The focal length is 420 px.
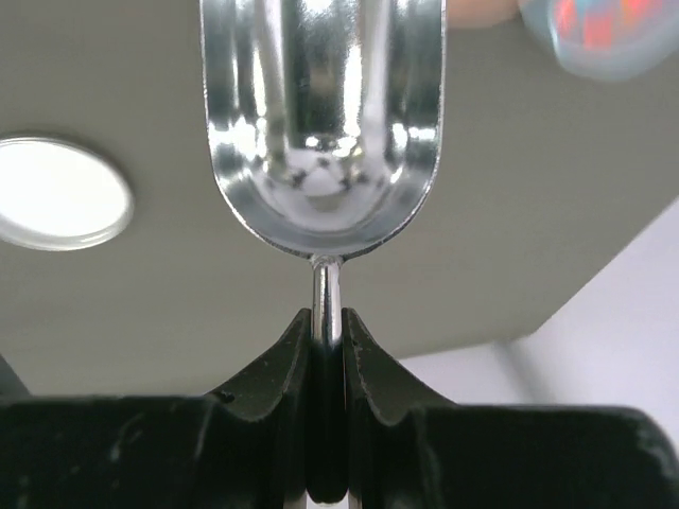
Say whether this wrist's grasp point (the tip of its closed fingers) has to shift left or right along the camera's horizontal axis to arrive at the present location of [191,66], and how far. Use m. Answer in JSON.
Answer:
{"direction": "left", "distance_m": 0.075}

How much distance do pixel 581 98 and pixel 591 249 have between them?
0.278m

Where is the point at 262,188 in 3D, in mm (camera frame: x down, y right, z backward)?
(-17, -19, -102)

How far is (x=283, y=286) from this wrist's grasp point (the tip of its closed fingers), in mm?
260

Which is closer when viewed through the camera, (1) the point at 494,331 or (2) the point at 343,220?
(2) the point at 343,220

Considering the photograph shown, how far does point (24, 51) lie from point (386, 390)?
230mm

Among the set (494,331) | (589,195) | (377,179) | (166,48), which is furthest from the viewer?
(494,331)

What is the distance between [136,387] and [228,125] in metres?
0.474

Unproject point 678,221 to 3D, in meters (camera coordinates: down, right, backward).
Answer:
(-0.044, 0.406, -0.492)

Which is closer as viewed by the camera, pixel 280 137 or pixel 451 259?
pixel 280 137

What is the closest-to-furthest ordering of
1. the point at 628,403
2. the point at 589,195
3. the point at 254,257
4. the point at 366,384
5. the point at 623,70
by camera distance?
the point at 366,384
the point at 623,70
the point at 254,257
the point at 589,195
the point at 628,403

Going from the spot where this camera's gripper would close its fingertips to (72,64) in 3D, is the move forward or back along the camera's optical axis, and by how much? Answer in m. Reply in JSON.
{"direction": "forward", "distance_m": 0.055}

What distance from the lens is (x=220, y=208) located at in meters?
0.304

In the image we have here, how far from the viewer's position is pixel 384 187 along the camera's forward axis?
0.348 ft

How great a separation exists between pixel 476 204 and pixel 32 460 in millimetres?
390

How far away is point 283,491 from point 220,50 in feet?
0.298

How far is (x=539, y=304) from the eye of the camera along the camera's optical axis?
0.626 meters

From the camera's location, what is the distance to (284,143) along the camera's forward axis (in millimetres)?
100

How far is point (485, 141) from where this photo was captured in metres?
0.325

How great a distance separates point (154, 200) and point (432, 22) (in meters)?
0.236

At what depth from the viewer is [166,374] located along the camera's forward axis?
0.476 metres

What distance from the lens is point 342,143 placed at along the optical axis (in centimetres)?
10.1

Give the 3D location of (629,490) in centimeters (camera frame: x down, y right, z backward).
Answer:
(1.7, 2.1, -3.0)

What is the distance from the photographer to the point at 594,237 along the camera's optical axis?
504mm

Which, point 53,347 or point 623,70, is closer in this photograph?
point 623,70

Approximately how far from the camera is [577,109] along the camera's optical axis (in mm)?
325

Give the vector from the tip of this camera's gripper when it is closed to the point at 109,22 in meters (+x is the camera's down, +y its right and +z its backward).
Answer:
(-0.132, -0.105, -0.045)
